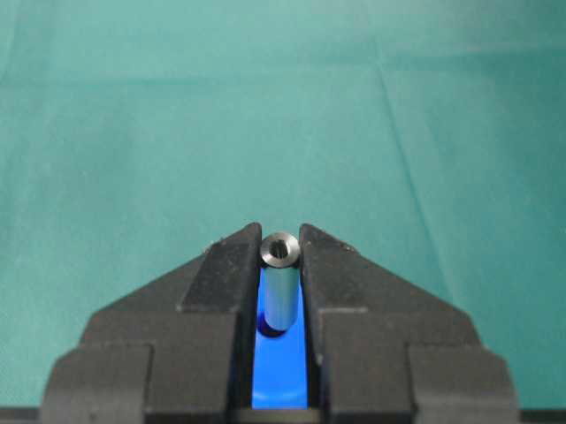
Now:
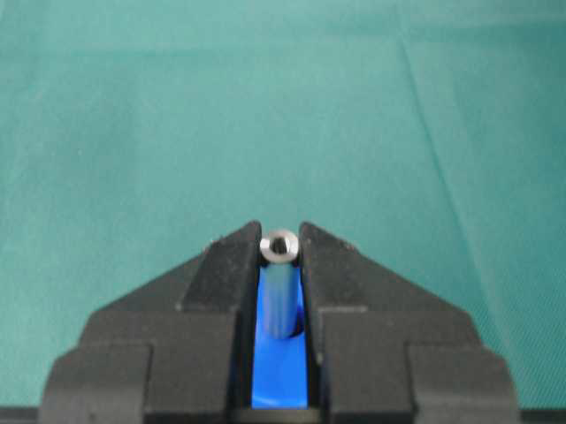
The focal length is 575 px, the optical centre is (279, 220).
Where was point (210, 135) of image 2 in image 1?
[203, 157]
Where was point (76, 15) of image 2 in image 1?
[80, 45]
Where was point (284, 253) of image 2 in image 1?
moved
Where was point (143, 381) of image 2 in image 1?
on the gripper
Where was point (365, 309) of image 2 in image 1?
on the gripper
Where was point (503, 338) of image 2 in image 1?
hidden
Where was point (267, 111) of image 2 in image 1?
[256, 135]
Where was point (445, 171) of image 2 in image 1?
[418, 189]
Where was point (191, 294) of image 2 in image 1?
on the gripper
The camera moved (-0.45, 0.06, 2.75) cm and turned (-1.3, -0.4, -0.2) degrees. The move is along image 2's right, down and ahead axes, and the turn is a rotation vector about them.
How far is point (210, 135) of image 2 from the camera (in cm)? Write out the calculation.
In image 1: (203, 157)
Lens distortion: small
With the camera's turn undone = (203, 157) rotated by (1.3, 0.4, 0.2) degrees = (207, 144)
Shift in y = 144 - 135 = 9 px, too small to triangulate
Depth ≈ 30.2 cm
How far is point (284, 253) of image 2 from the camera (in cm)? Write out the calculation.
In image 1: it moved, so can't triangulate
Depth ≈ 15.1 cm
